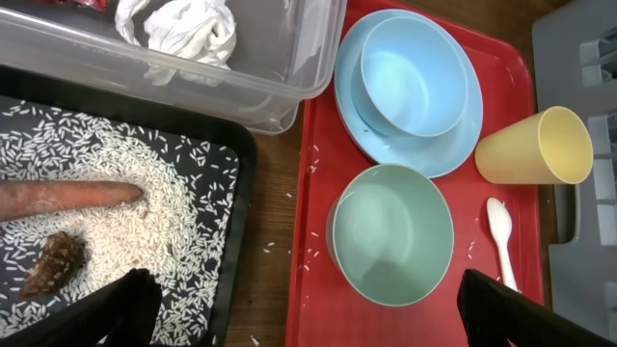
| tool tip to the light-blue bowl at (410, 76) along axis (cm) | 29 |
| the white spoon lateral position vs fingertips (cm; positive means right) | 22 |
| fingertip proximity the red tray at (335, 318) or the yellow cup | red tray |
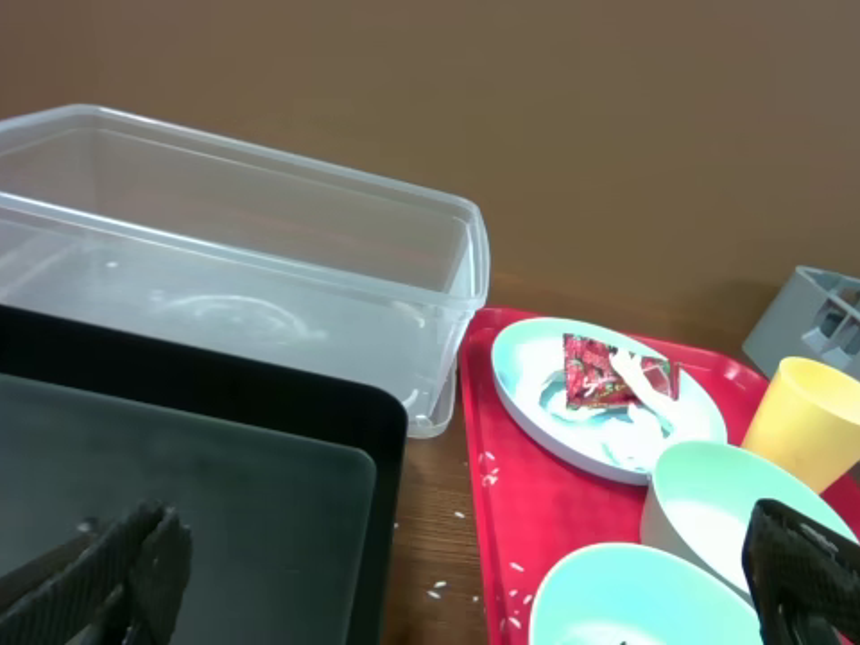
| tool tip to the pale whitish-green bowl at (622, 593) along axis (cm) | 12 |
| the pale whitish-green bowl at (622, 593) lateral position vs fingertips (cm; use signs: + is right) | 7 |
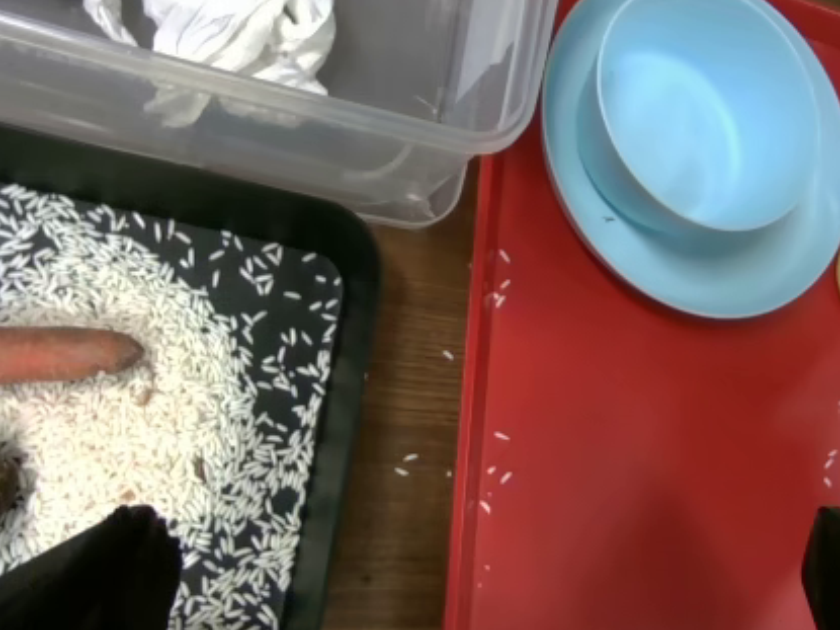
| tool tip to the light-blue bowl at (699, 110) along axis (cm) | 29 |
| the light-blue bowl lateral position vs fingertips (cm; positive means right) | 11 |
